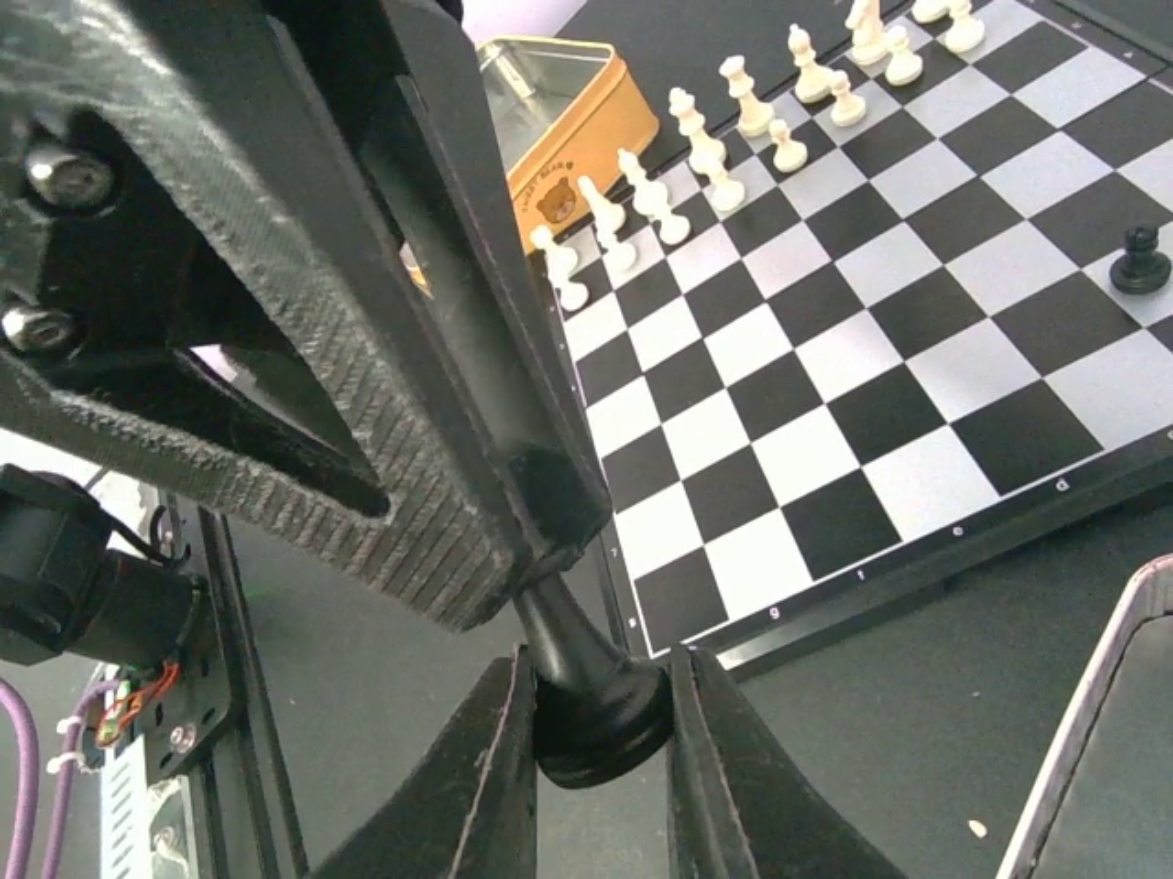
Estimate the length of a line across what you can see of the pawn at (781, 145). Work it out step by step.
Real size ≈ 2.3 cm
Endpoints: (769, 132), (800, 167)
Size in the image = √((800 − 769)² + (167 − 132)²) = 47 px
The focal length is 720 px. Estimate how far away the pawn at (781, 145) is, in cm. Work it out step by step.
Distance = focal length × real size / size in the image = 720 × 2.3 / 47 = 35.2 cm
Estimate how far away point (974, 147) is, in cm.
29.2
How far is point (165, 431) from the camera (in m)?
0.08
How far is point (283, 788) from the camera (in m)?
0.35
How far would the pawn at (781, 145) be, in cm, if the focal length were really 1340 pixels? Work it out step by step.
Distance = focal length × real size / size in the image = 1340 × 2.3 / 47 = 65.6 cm
